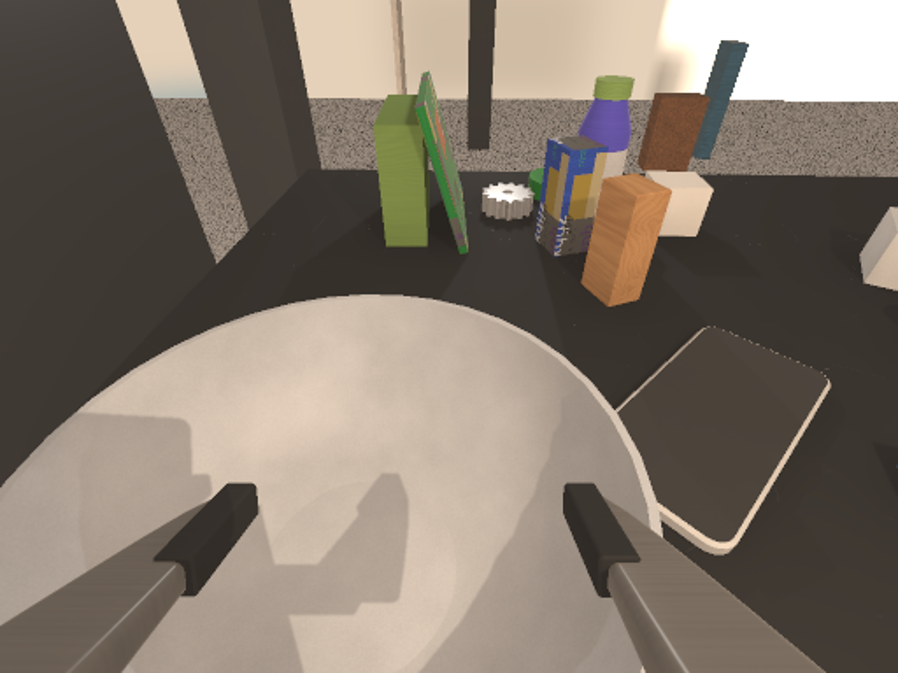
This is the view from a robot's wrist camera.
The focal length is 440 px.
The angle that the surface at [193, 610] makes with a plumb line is 54 degrees.
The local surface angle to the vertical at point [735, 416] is 90 degrees.
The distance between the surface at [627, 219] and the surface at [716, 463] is 15.6 centimeters.
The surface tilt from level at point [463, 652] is 15 degrees.
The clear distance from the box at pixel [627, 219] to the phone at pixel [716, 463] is 5.1 centimeters.
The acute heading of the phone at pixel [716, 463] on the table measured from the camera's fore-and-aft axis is 48 degrees.
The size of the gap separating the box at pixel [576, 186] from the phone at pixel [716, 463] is 12.9 centimeters.
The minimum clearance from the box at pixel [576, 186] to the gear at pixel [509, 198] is 4.6 centimeters.
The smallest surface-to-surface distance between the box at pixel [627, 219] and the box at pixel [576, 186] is 4.5 centimeters.
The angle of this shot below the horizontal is 39 degrees.
